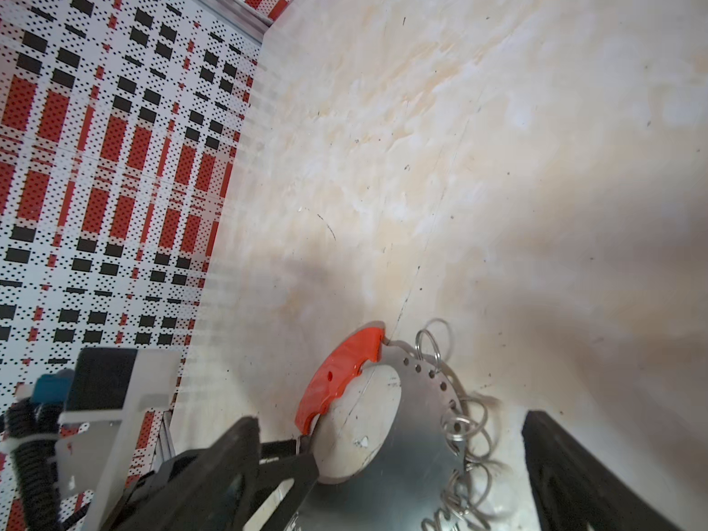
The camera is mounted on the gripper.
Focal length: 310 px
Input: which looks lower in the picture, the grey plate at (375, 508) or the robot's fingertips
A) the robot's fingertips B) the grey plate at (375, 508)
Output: B
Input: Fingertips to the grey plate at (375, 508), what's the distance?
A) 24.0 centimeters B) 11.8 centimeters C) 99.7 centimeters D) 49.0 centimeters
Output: B
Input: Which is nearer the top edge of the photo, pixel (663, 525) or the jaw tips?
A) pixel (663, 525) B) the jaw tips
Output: B
